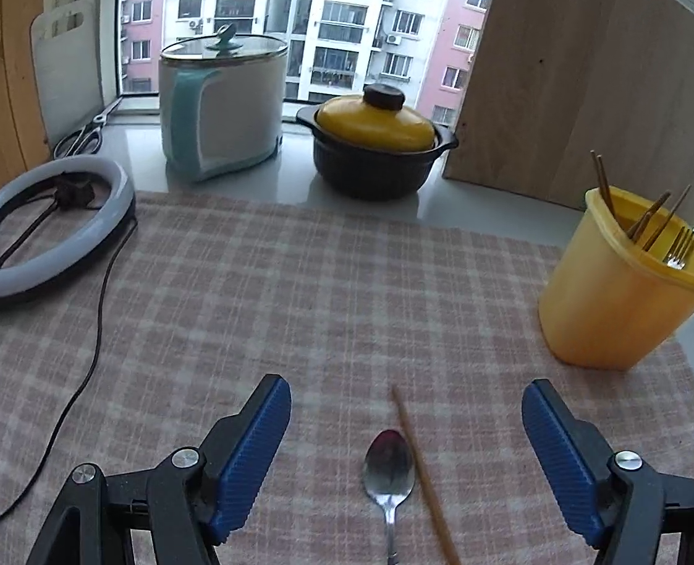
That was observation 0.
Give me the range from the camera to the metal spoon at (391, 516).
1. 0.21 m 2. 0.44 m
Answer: 1.
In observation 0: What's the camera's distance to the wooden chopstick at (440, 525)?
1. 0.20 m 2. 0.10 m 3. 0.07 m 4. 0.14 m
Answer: 1.
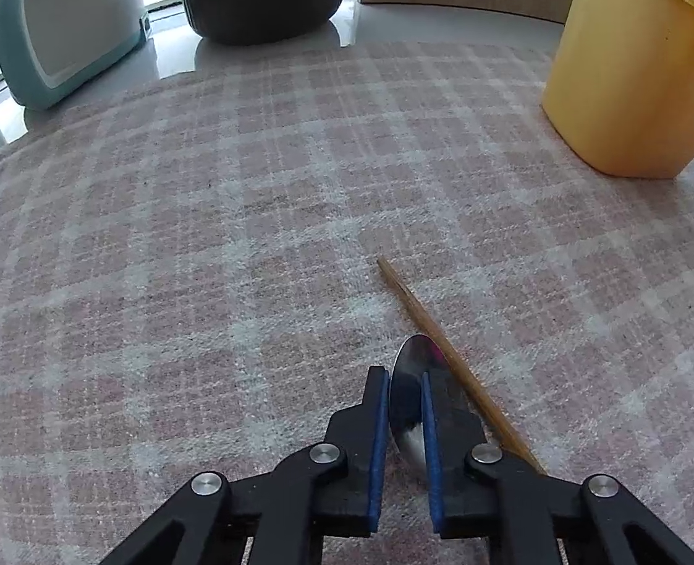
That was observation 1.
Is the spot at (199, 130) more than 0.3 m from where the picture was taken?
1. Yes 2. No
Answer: 2.
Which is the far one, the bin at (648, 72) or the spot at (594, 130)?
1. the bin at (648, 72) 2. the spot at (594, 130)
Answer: 2.
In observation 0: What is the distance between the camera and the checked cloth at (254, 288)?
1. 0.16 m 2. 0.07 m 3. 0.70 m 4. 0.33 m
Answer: 4.
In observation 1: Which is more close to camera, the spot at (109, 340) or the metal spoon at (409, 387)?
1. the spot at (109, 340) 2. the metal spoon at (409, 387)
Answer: 2.
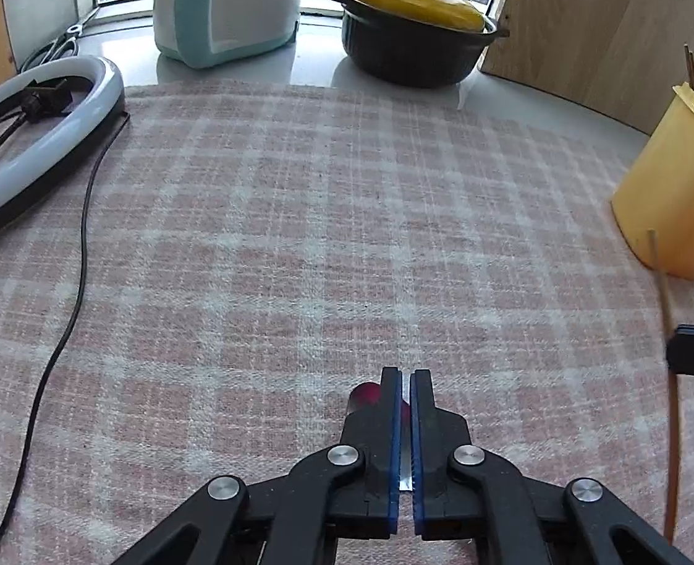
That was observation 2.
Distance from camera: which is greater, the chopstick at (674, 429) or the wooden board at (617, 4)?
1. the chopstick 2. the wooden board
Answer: 2.
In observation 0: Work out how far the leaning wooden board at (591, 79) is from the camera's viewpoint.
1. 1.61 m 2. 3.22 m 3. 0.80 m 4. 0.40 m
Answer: 4.
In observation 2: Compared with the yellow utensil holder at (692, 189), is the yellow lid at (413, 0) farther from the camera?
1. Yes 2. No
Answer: 1.
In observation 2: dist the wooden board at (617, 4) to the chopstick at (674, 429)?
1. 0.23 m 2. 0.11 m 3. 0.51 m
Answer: 3.
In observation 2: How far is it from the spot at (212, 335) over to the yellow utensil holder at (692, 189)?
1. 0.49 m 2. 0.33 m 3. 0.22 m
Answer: 2.
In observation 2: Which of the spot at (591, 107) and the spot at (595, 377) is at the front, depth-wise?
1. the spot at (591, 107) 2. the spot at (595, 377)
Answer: 2.
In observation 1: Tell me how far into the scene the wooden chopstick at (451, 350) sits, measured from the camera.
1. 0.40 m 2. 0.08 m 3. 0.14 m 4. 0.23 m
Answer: 3.
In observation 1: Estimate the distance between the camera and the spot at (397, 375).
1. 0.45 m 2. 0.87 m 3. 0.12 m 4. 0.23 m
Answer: 3.
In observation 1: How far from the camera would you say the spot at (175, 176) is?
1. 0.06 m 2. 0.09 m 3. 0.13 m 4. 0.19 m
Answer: 4.
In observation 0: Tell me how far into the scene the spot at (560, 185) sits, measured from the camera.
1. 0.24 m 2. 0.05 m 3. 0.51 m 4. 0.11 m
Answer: 3.
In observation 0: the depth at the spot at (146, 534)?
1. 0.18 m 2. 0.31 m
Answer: 1.
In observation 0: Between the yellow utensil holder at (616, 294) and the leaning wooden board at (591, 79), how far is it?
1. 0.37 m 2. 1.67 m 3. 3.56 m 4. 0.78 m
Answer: 1.
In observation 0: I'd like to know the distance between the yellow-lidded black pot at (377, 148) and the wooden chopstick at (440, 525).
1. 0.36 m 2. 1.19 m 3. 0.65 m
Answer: 1.
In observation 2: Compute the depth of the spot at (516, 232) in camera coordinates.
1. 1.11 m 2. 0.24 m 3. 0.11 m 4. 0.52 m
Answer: 2.
